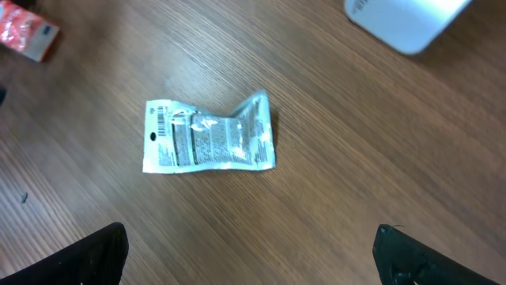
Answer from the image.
Q1. In a list sorted by increasing x-coordinate, would an object exactly at the image centre come before or after the small red packet at pixel (28, 34)?
A1. after

Q2. If the robot grabbed the small red packet at pixel (28, 34) when it meant to grab the printed plastic packet at pixel (198, 141), did it err to the left or right?
A2. left

